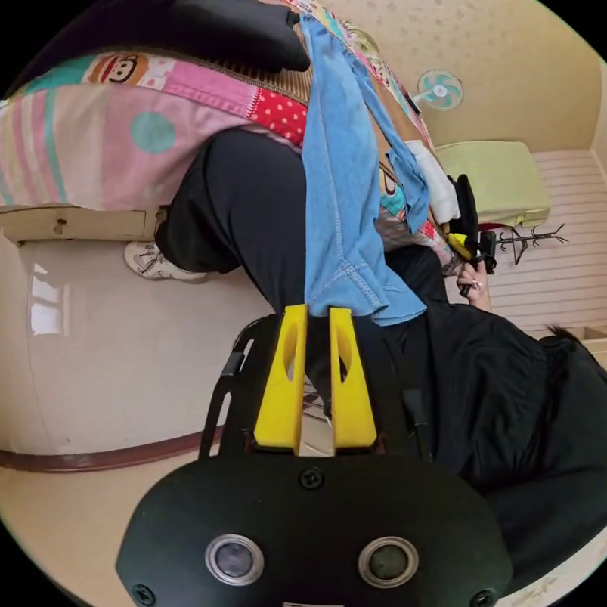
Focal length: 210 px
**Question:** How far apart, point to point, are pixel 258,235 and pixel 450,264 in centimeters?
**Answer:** 136.3 centimetres

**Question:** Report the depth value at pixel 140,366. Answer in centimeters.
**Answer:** 70.7 centimetres

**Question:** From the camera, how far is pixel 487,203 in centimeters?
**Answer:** 185.9 centimetres

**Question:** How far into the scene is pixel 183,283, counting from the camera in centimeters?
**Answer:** 84.9 centimetres

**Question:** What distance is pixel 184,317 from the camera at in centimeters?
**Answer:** 84.7 centimetres

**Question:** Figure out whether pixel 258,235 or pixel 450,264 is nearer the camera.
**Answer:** Pixel 258,235

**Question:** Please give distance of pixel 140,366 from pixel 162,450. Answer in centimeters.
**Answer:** 36.3 centimetres

